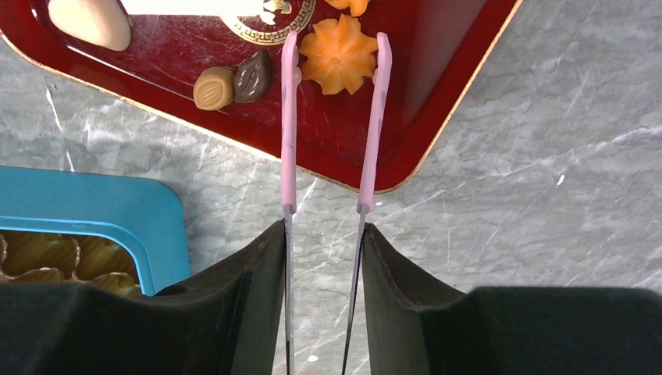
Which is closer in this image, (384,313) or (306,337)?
(384,313)

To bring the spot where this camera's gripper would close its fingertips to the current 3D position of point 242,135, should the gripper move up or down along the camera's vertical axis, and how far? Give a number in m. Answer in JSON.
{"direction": "up", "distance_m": 0.049}

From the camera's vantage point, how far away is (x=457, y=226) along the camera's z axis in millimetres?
255

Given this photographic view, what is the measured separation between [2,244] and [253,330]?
22.0 cm

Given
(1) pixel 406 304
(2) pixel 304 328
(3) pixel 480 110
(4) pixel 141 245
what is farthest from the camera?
(2) pixel 304 328

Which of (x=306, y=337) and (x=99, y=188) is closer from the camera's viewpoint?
(x=99, y=188)

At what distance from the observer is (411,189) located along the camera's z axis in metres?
0.24

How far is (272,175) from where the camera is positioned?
232 mm

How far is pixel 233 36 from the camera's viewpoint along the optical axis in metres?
0.19

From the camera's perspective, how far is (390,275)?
0.09 m

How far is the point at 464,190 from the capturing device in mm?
241

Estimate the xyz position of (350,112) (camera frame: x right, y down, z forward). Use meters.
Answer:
(0.008, -0.046, 0.211)

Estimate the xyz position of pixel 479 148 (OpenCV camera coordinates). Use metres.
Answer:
(0.095, -0.025, 0.225)

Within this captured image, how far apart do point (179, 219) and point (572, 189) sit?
0.28 metres

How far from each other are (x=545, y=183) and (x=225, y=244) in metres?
0.24

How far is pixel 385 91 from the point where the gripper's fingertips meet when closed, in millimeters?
72

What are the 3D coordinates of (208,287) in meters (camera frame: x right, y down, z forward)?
(-0.029, 0.022, 0.075)

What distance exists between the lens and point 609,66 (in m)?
0.20

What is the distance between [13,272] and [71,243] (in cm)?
3.3

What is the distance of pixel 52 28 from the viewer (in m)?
0.18

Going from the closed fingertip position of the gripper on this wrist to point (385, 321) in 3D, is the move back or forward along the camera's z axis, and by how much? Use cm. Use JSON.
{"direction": "back", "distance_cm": 7.7}

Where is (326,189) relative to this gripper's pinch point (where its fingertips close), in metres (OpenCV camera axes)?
(-0.002, -0.016, 0.089)

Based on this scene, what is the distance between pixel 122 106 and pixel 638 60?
315 millimetres

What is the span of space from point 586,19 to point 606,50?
24mm

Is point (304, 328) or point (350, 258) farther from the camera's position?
point (304, 328)

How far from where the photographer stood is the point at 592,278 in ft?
0.93

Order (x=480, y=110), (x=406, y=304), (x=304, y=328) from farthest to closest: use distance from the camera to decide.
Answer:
1. (x=304, y=328)
2. (x=480, y=110)
3. (x=406, y=304)
